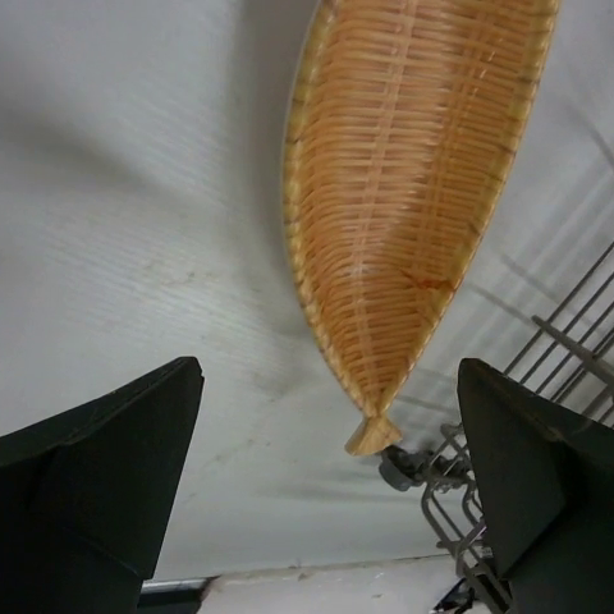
With pixel columns counted from the left edge, is the plate at column 404, row 191's column minus the centre column negative or positive?
Positive
Which vertical edge of the frame is the closest one to the rack wheel, right or left?
Right
If the hand sits mid-frame, which side of it, left or right, has less room to spare because of the rack wheel?
Right
